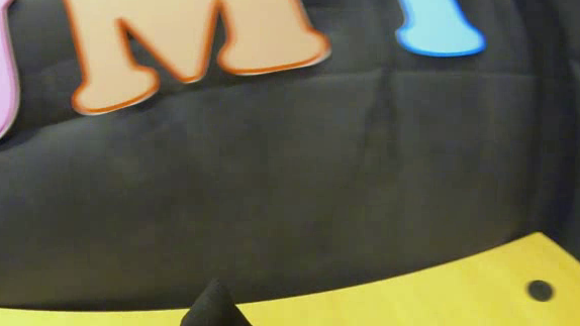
[request] How much distance lies between point 121,92 and point 294,200, point to point? (in inches) Round it. Return JSON.
[reply] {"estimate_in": 13}
[request] How far off is point 294,200 from whoever took this picture? (in inches) Round it. Return JSON.
[reply] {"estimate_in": 21}
[request] depth from camera for point 445,258
(in inches) Round it. Return JSON.
[reply] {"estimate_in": 23}
[request] Depth to point 270,180, please. (in inches) Round it. Return JSON.
[reply] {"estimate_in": 20}
[request] Give the depth of point 120,235 relative to the camera. (in inches) Round it. Return JSON.
[reply] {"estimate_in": 19}
